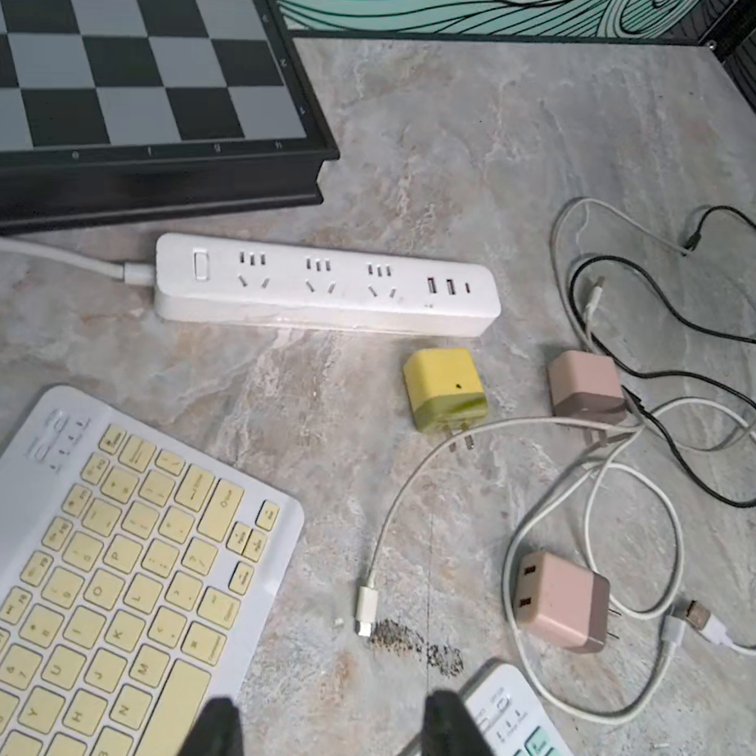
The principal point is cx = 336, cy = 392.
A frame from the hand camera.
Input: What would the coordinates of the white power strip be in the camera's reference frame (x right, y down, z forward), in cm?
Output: -6.2, -6.9, 32.1
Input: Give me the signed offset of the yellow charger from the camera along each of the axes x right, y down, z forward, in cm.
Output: 7.1, -1.0, 33.6
